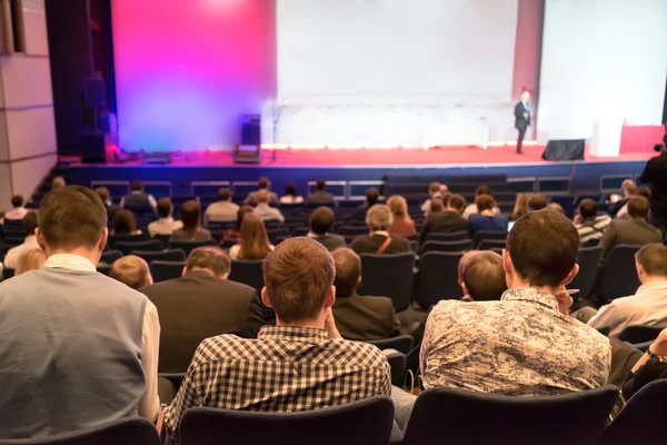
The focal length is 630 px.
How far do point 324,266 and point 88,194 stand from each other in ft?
2.97

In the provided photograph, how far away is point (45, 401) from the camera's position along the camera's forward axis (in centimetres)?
197

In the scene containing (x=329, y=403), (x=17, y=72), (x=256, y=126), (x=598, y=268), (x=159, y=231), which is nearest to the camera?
(x=329, y=403)

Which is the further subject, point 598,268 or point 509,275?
point 598,268

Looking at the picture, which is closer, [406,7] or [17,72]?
[17,72]

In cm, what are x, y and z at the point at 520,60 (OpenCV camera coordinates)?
(439, -379, 1488)

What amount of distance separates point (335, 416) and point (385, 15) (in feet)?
44.1

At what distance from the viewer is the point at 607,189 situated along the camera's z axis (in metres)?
13.1

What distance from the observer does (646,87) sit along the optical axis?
49.9 ft

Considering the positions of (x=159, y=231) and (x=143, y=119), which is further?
(x=143, y=119)

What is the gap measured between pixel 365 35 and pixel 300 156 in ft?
10.4

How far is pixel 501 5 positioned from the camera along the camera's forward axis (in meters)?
14.3

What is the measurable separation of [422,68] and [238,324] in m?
12.3

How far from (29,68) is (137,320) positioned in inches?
413

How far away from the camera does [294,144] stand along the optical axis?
47.8 feet

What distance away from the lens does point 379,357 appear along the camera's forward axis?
1946mm

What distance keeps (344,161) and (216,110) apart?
140 inches

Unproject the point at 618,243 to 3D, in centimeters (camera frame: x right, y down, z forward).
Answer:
(256, 18, 570)

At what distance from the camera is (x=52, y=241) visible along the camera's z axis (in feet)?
7.06

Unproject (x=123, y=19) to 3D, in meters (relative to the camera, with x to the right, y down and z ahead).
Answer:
(-4.47, -4.33, 13.53)

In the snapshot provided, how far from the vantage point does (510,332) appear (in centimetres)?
196

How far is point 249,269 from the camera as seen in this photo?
4.87 metres

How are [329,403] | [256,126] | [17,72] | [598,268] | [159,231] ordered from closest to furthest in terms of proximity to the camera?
1. [329,403]
2. [598,268]
3. [159,231]
4. [17,72]
5. [256,126]
